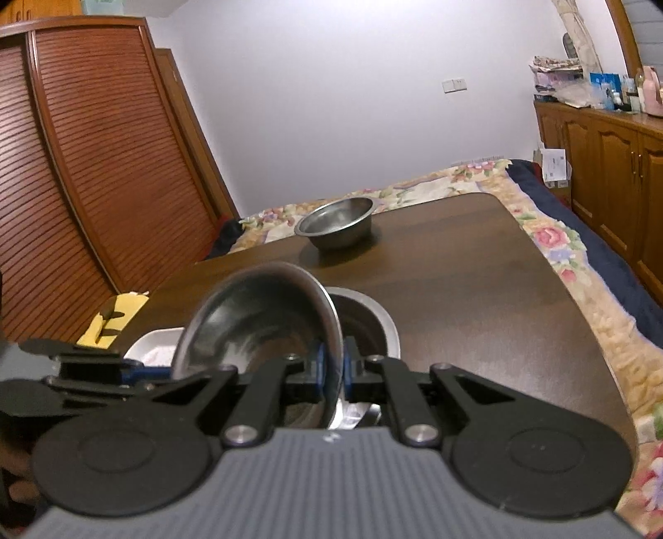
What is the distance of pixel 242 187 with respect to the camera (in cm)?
237.2

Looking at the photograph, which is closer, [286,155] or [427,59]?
[427,59]

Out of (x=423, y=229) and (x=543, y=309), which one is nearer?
(x=543, y=309)

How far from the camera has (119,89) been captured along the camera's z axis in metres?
0.88

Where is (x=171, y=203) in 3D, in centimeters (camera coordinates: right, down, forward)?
(-70.8, -29.9, 118.9)

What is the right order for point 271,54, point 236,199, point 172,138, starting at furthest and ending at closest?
point 236,199 → point 271,54 → point 172,138

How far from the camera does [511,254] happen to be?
0.919 ft

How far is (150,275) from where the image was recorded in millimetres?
1029

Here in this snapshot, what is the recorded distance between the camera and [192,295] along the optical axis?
0.48m

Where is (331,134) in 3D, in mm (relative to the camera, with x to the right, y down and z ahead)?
(-8, -969, 2021)

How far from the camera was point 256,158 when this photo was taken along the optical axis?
221.5cm

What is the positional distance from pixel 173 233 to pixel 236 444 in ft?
4.34

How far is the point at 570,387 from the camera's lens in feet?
0.47

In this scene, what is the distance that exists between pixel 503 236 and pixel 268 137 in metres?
2.15

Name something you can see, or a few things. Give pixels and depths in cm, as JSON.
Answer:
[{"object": "held bowl", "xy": [257, 328], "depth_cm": 19.1}]

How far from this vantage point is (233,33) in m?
1.69

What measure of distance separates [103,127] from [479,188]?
151.2 cm

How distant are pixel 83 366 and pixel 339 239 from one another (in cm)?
32.9
